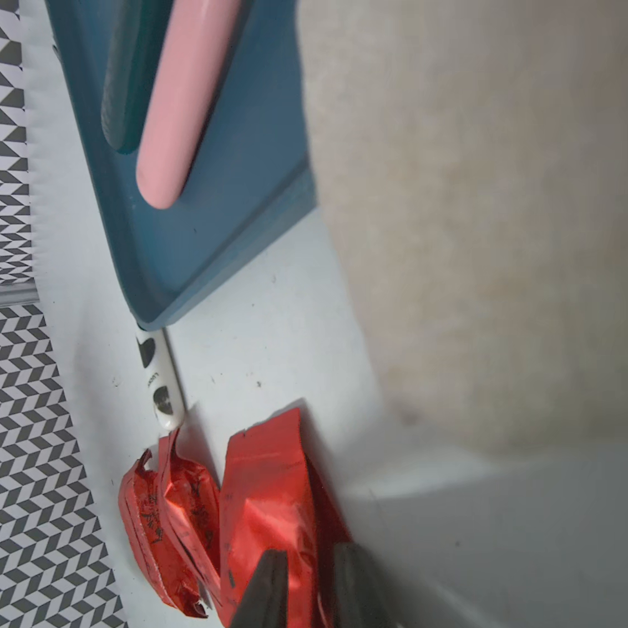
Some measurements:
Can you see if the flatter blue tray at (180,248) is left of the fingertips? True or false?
true
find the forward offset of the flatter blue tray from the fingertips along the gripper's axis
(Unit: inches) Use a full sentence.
In the pointing direction, the distance still to close between the jaws and the flatter blue tray is 2.8 inches.
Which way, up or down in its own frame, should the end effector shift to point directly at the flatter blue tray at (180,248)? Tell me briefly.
The gripper should go up.
